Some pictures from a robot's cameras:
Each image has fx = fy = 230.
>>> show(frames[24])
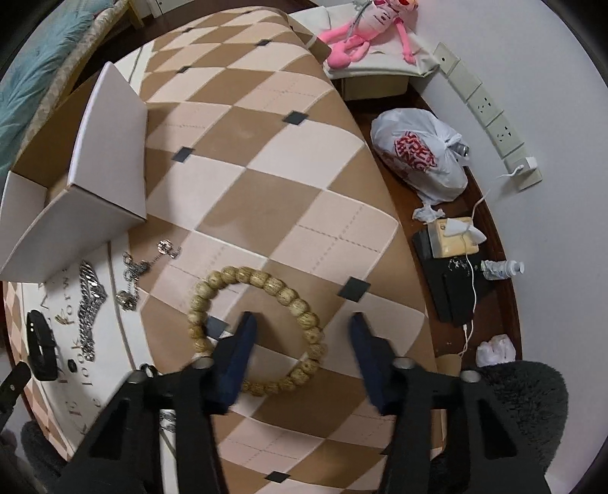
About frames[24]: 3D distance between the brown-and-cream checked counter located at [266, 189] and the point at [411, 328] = 12.1 cm
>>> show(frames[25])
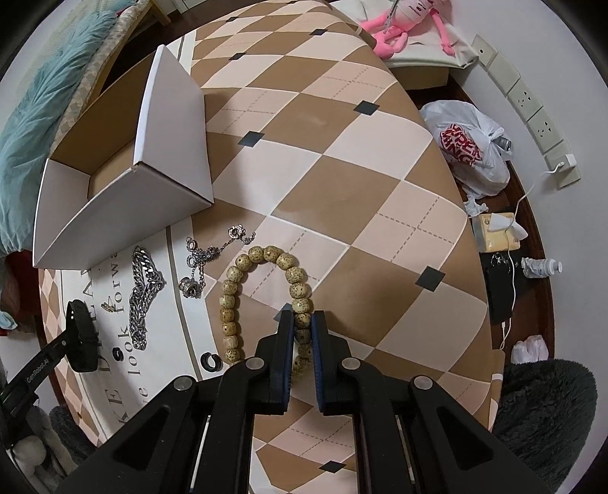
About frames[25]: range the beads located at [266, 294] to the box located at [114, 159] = 22.4 cm
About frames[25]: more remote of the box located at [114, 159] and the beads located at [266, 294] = the box
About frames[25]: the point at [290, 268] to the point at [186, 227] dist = 8.1 cm
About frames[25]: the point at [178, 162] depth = 10.9 cm
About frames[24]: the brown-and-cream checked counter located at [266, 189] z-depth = 13.7 cm
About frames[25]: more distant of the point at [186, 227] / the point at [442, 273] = the point at [186, 227]
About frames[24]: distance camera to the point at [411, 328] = 12.6 cm
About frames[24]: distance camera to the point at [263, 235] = 13.4 cm
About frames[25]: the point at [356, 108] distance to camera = 13.7 cm
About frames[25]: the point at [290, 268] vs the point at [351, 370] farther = the point at [290, 268]
